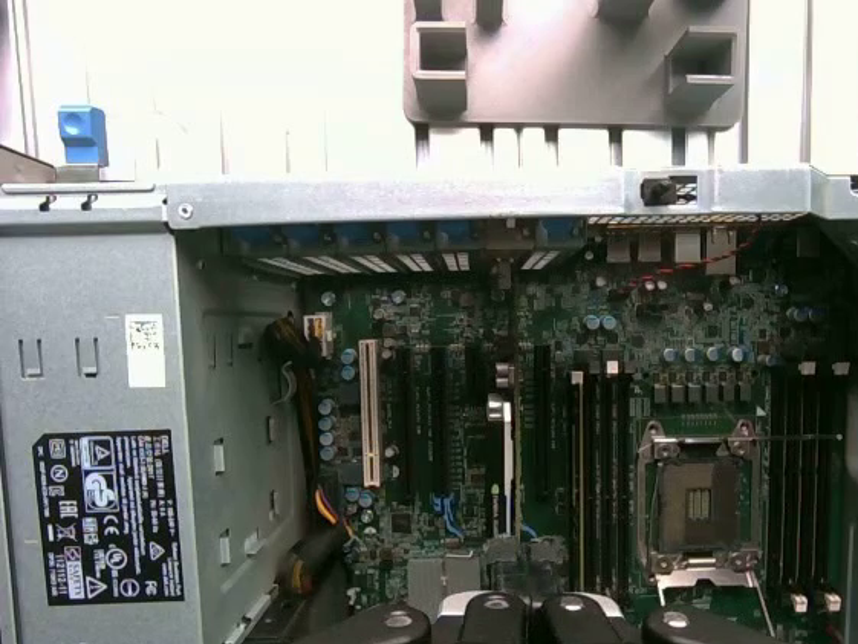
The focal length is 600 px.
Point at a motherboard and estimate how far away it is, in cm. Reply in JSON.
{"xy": [609, 421], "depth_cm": 36.2}
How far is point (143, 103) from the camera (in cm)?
36.3
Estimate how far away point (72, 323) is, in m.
0.21
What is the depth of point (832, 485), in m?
0.37
